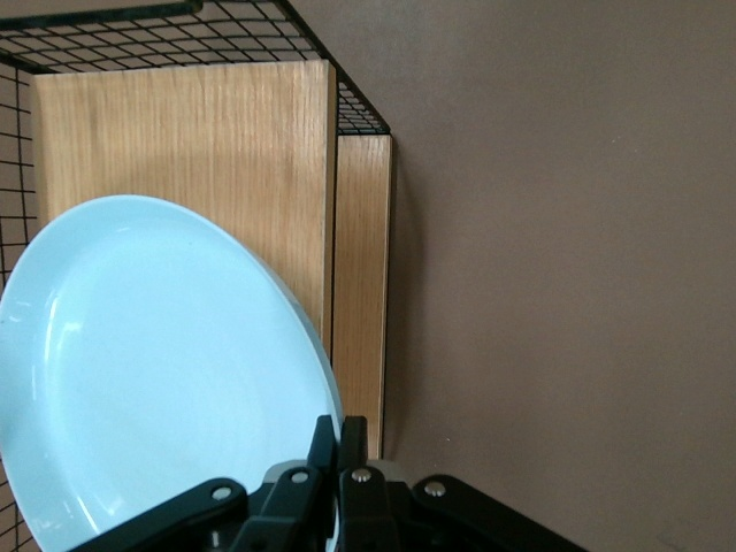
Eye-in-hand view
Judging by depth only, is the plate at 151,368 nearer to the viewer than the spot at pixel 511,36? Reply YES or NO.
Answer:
YES
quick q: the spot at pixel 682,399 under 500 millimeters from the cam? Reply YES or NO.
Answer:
YES
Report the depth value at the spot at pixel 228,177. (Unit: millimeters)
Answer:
The camera is 197 millimeters from the spot at pixel 228,177.
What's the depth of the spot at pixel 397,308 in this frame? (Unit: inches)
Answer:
Somewhere near 13.6 inches.
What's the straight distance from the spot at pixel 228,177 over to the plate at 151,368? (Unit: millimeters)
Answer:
~90 millimeters
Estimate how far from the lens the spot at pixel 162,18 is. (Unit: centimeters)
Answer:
Roughly 15.5 centimeters from the viewpoint.
